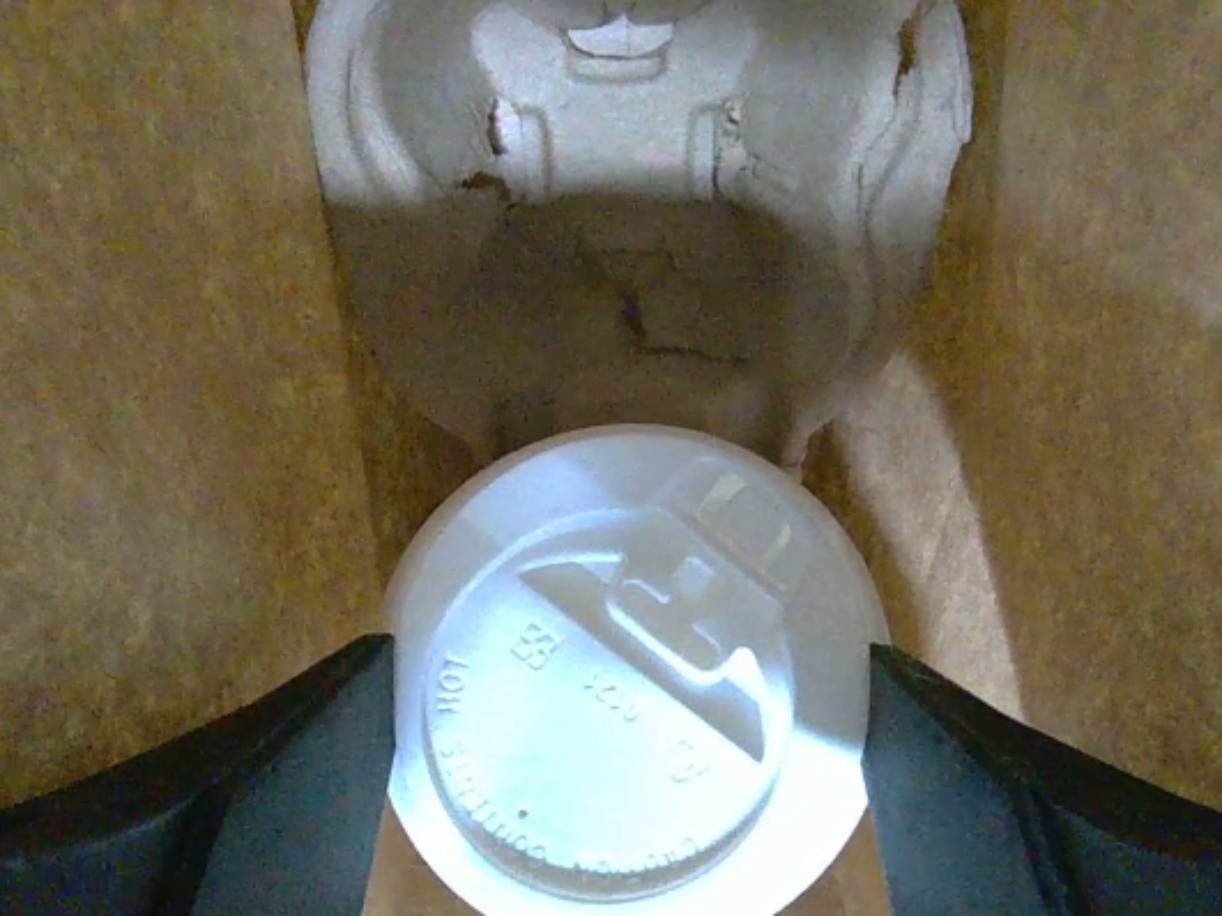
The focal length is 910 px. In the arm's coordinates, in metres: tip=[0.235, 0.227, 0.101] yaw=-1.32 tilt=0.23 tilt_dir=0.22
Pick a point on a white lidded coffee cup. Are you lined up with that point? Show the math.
White lidded coffee cup: pixel (631, 691)
Going straight down, the gripper lands at: (626, 663)
Error right in the picture ≈ 0.001 m
Error up in the picture ≈ 0.002 m
Picture right, in the arm's axes = (cos(yaw), sin(yaw)) = (cos(-1.32), sin(-1.32)) = (0.248, -0.969)
Picture up, in the arm's axes = (-sin(yaw), cos(yaw)) = (0.969, 0.248)
Move = error right × picture right + error up × picture up = 0.001 × (0.248, -0.969) + 0.002 × (0.969, 0.248) = (0.002, 0.000) m
Target = tip + move = (0.235, 0.227) + (0.002, 0.000) = (0.237, 0.227) m
Length of the move = √(0.002² + 0.000²) = 0.002 m
Lined up (within 0.02 m)? 0.002 < 0.02, so yes
